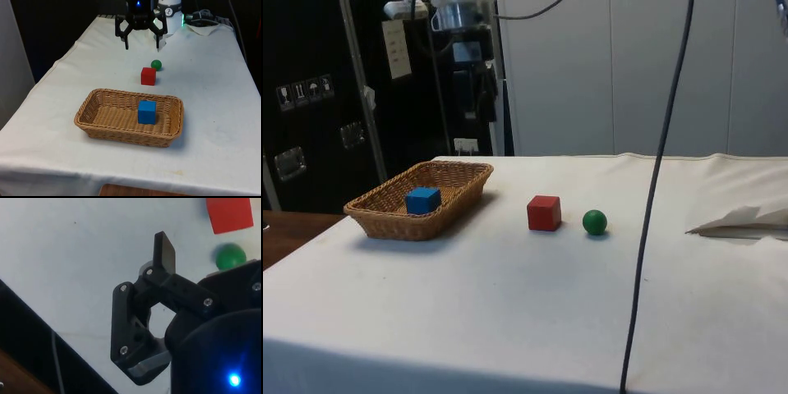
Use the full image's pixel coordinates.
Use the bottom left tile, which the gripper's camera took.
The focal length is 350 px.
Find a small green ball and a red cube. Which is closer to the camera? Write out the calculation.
Small green ball: pixel (231, 256), depth ≈ 48.7 cm
Red cube: pixel (230, 204), depth ≈ 40.2 cm
Depths: 40.2 < 48.7
Closer to the camera: red cube
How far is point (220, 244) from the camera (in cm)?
51.2
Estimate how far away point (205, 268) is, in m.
0.547
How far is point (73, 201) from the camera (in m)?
0.464
